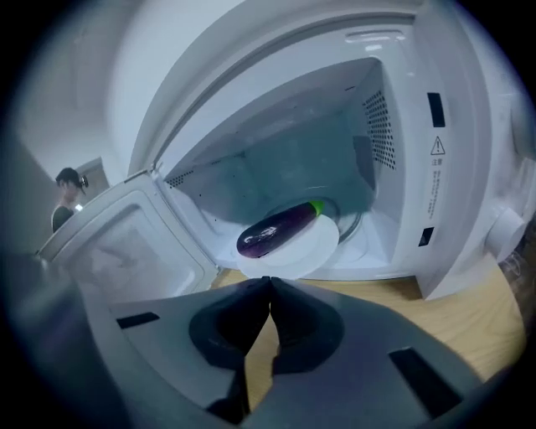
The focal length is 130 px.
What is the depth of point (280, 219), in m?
0.18
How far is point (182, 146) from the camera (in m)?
0.12
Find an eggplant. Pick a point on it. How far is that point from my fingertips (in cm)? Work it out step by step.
Where the fingertips would meet: at (261, 273), depth ~ 10.7 cm
Eggplant: at (263, 237), depth ~ 17.2 cm
Ahead = object depth - fingertip depth = 17.2 - 10.7 = 6.5 cm
Right of the fingertips ~ -0.1 cm
Down from the fingertips ~ -2.0 cm
Straight-line distance = sqrt(ahead**2 + right**2 + down**2) = sqrt(6.5**2 + (-0.1)**2 + (-2.0)**2) = 6.8 cm
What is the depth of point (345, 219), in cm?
19.8
